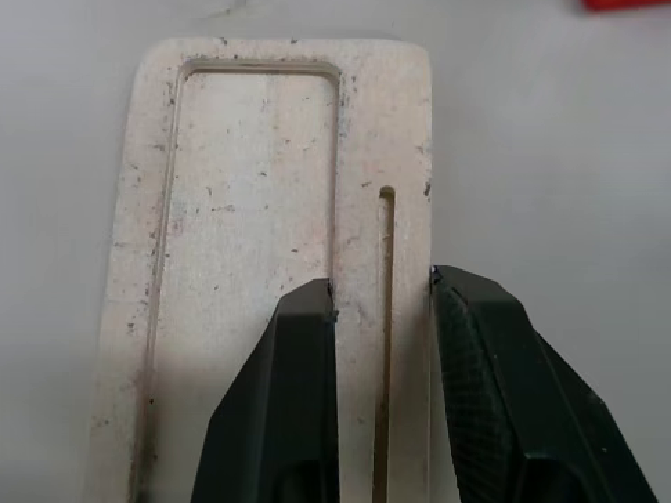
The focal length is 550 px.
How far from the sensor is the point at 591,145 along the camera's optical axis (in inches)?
4.34

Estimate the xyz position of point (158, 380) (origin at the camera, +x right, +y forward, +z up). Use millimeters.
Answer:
(-33, 101, -24)

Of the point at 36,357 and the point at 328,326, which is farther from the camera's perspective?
the point at 36,357

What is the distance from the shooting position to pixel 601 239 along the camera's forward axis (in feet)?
0.347

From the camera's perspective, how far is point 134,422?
9.6 centimetres

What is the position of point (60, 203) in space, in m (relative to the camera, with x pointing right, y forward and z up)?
(-0.054, 0.106, 0.009)

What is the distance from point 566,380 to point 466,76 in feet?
0.226

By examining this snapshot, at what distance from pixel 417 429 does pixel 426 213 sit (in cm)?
3.9

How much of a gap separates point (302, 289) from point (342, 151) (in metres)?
0.029

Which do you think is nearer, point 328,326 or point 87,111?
point 328,326

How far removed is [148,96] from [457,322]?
7.7cm

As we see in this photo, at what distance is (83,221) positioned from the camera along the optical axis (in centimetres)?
10.6

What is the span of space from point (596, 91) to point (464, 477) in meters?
0.083

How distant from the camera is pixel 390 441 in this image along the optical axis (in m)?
0.093

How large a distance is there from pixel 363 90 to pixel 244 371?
2.48 inches

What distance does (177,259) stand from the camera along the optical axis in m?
0.106

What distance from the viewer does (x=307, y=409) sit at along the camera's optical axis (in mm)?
64

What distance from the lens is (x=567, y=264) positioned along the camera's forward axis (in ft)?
0.337

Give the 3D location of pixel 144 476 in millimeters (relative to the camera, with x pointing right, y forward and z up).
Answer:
(-35, 97, -41)

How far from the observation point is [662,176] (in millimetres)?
110

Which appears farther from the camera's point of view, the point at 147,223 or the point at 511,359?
the point at 147,223
